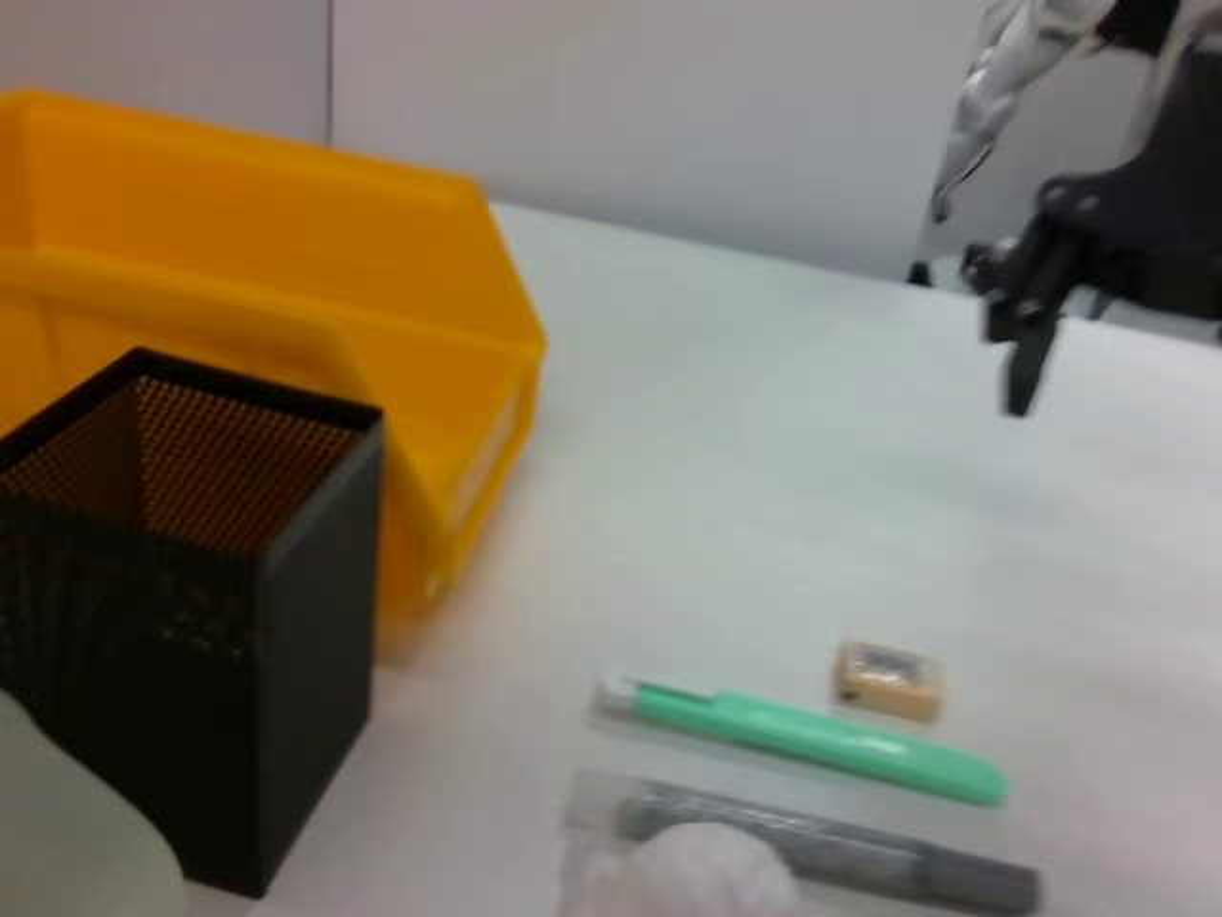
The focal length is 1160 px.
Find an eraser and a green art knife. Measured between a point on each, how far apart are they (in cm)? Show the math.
Eraser: pixel (888, 677), depth ≈ 38.7 cm
Green art knife: pixel (802, 738), depth ≈ 36.3 cm
Difference in the image plane ≈ 3.6 cm
Depth difference = 38.7 - 36.3 = 2.4 cm
Total distance = √(difference in the image plane² + depth difference²) = √(3.6² + 2.4²) = 4.3 cm
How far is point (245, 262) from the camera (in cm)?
46.3
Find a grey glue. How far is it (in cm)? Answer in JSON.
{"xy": [841, 853], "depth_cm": 32.2}
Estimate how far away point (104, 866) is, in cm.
24.8
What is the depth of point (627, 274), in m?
0.702
